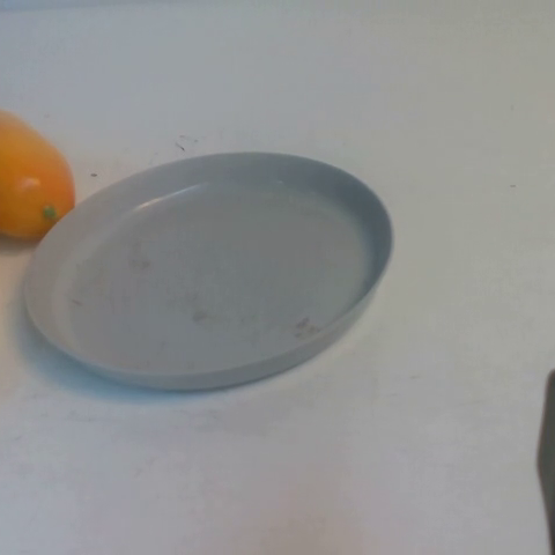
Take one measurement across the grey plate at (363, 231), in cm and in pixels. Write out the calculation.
True size ≈ 19.3 cm
Edges: (24, 307), (392, 238)
Size in the image = sqrt((392 - 24)^2 + (307 - 238)^2) = 374 px
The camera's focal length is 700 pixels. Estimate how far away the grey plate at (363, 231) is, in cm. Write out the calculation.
Depth = focal length * true size / size in the image = 700 * 19.3 / 374 = 36.1 cm
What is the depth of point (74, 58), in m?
0.65
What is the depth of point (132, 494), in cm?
28.9
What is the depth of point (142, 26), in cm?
69.4
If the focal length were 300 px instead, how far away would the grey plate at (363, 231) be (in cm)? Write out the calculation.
Depth = focal length * true size / size in the image = 300 * 19.3 / 374 = 15.5 cm
